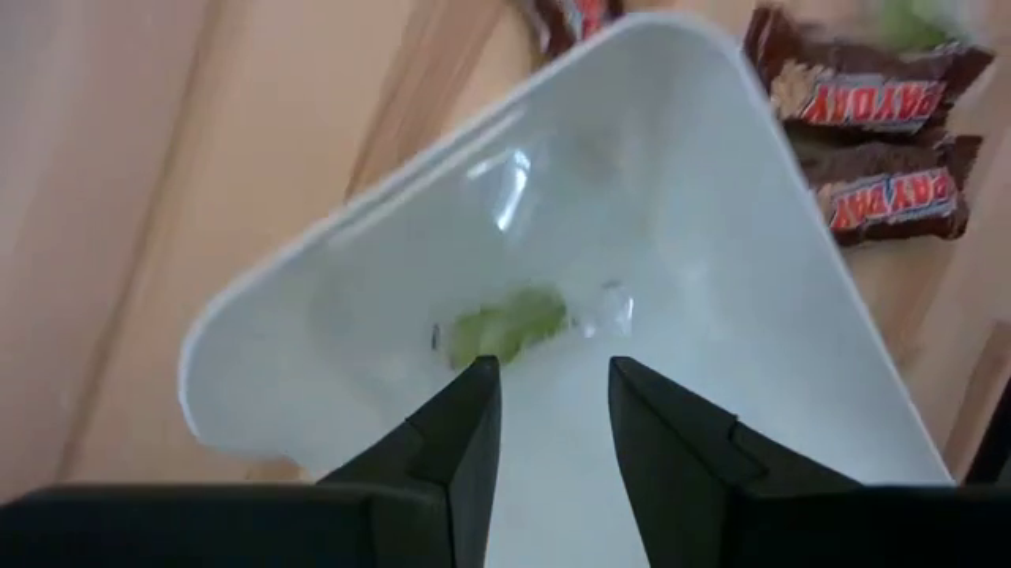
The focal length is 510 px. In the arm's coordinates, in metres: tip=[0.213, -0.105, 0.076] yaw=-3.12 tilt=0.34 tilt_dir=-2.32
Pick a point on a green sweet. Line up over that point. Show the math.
Green sweet: pixel (506, 324)
Where the gripper would land: (488, 319)
Offset right in the picture: about 0.007 m
Offset up in the picture: about -0.001 m
Picture right, in the arm's axes = (cos(yaw), sin(yaw)) = (cos(-3.12), sin(-3.12)) = (-1.000, -0.022)
Picture up, in the arm's axes = (-sin(yaw), cos(yaw)) = (0.022, -1.000)
Move = offset right * picture right + offset up * picture up = 0.007 * (-1.000, -0.022) + (-0.001) * (0.022, -1.000) = (-0.007, 0.001) m
Target = tip + move = (0.213, -0.105) + (-0.007, 0.001) = (0.206, -0.104) m
Length of the move = sqrt((-0.007)^2 + 0.001^2) = 0.007 m
Lined up before the move (within 0.02 m)? 0.007 < 0.02, so yes
